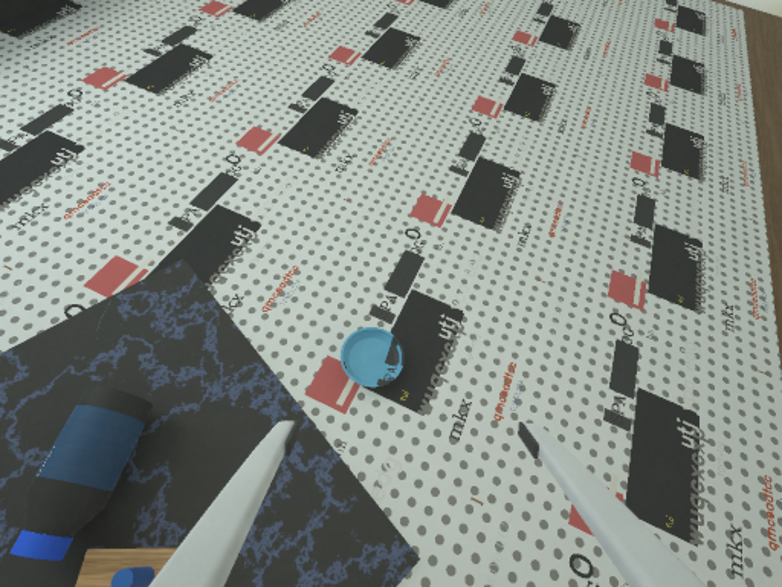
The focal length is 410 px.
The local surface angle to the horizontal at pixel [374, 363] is 0°.
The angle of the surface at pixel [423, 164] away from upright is 90°.
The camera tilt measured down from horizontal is 58°.
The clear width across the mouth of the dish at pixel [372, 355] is 2.2 inches.
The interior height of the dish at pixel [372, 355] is 0.3 inches.
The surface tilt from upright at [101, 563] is 90°.
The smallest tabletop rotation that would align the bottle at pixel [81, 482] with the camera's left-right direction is 81°.
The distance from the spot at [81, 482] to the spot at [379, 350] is 9.7 inches.
